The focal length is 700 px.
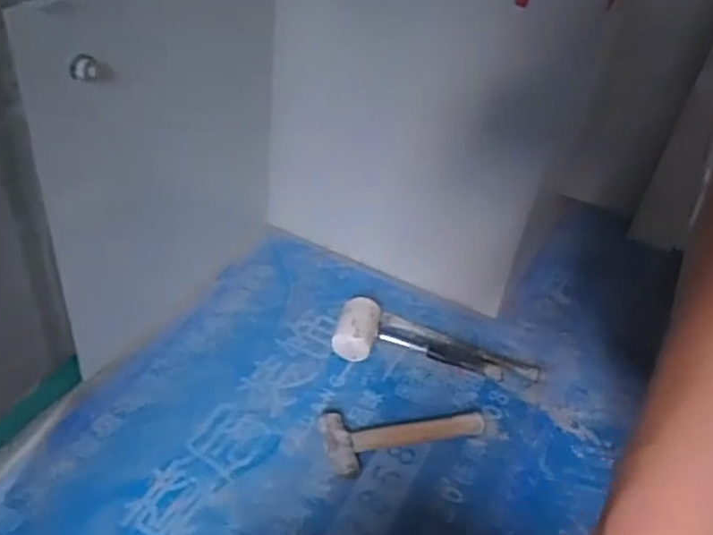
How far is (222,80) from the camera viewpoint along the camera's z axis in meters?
1.223

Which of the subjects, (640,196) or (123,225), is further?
(640,196)

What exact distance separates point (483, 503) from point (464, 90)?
75.7cm

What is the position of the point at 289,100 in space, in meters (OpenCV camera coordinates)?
(-0.128, -0.317, 1.319)

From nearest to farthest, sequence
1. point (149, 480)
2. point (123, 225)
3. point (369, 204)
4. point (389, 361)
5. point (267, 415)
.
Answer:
1. point (149, 480)
2. point (267, 415)
3. point (389, 361)
4. point (123, 225)
5. point (369, 204)

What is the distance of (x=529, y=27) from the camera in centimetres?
125.5

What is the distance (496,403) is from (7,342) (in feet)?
2.416

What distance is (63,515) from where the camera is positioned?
90.2 centimetres

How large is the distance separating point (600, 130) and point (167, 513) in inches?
44.79

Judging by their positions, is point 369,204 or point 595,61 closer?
point 595,61

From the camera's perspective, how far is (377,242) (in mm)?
1590

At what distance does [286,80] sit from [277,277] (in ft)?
1.190

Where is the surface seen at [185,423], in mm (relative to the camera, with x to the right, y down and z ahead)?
(-254, 232, 1025)

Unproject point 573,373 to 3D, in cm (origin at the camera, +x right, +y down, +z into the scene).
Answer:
(37.0, 18.1, 120.5)

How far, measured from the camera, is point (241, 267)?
130.2 centimetres

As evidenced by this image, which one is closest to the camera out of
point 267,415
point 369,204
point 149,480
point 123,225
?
point 149,480

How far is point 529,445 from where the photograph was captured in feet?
3.558

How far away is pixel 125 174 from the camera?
1285 millimetres

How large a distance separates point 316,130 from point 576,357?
65.3cm

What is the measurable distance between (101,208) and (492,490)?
858 mm

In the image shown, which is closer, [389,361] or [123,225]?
[389,361]

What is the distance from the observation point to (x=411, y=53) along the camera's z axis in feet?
4.085

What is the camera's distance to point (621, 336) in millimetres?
1282
